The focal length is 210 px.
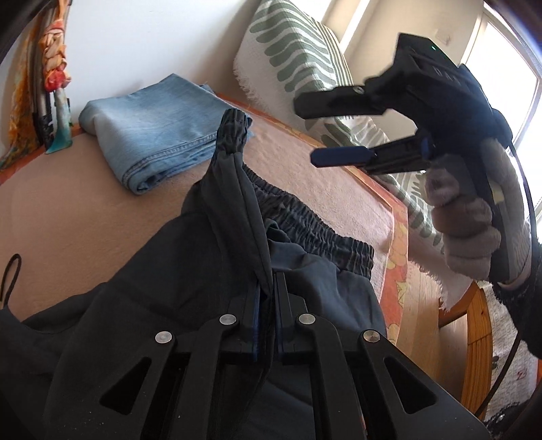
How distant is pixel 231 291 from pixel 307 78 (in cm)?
53.8

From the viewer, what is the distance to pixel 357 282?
186mm

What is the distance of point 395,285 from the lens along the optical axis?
23.6 cm

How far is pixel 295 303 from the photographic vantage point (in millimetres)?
91

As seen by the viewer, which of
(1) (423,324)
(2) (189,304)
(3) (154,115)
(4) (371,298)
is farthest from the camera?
(1) (423,324)

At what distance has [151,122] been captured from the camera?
24.5 cm

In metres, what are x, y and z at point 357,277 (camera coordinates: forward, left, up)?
(0.192, -0.090, -0.053)

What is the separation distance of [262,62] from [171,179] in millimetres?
456

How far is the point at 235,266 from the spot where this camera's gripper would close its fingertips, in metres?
0.025

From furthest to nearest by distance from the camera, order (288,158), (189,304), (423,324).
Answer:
(423,324) > (288,158) > (189,304)

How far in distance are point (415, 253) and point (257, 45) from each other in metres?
0.699

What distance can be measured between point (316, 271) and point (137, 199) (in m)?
0.200

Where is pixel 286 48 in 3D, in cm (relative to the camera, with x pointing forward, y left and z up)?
(41.1, -4.9, 47.0)

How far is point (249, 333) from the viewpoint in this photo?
0.071 metres

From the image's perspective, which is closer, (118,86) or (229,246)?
(229,246)

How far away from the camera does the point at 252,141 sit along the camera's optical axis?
0.364 meters

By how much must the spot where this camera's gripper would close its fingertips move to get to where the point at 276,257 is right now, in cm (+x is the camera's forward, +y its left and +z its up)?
(3.7, -0.8, 0.8)

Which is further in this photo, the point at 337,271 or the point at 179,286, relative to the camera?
the point at 337,271

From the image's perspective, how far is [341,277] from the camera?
189 mm

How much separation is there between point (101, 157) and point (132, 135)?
0.228ft

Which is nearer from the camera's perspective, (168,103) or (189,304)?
(189,304)

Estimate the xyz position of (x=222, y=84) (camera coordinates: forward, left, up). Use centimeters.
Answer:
(52.8, 13.8, 43.2)

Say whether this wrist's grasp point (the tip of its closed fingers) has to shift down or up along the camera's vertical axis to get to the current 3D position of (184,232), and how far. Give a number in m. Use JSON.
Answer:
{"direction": "up", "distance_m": 0.028}

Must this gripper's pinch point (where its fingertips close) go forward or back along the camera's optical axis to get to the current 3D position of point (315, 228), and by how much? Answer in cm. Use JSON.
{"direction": "forward", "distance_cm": 8.0}

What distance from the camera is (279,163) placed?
34.1 cm

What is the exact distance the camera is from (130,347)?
0.337 feet

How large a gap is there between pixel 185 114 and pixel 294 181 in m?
0.207
